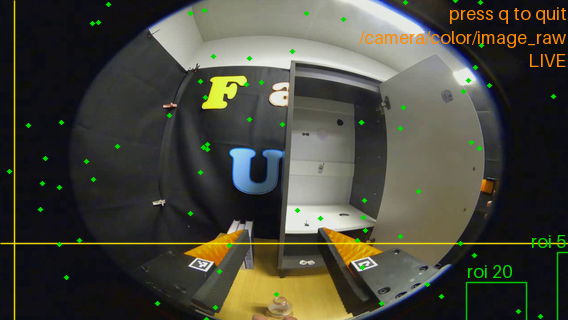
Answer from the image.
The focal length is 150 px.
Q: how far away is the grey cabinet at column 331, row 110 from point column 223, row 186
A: Approximately 77.0 centimetres.
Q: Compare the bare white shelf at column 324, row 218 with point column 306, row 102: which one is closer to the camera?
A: The bare white shelf at column 324, row 218.
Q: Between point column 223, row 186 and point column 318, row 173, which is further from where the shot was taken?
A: Point column 223, row 186.
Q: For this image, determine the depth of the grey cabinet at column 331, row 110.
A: Approximately 68.4 centimetres.
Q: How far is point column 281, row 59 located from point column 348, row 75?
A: Approximately 74.7 centimetres.
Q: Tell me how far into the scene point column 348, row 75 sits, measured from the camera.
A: Approximately 42.2 centimetres.
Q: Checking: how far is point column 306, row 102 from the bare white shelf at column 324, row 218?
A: Approximately 62.0 centimetres.
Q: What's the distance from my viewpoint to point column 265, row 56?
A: Approximately 86.1 centimetres.
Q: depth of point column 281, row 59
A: Approximately 87.6 centimetres.
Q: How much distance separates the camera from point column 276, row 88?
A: Approximately 86.0 centimetres.
